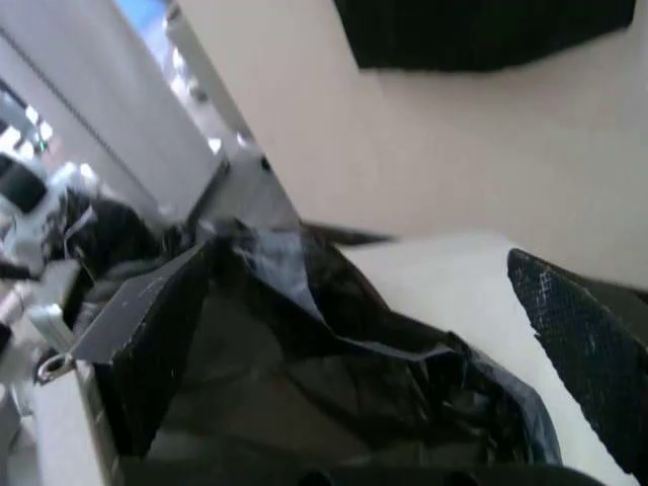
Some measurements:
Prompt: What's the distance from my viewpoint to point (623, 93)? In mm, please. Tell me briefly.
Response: Approximately 335 mm.

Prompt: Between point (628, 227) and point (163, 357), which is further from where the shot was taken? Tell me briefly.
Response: Point (628, 227) lies farther out.

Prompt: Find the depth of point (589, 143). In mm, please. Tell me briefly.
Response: It's 382 mm away.

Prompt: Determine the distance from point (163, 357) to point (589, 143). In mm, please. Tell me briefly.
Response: My estimate is 481 mm.

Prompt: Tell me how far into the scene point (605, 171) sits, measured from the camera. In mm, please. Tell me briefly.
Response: Close to 392 mm.

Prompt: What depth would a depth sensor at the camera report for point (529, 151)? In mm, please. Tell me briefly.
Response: It's roughly 427 mm from the lens.

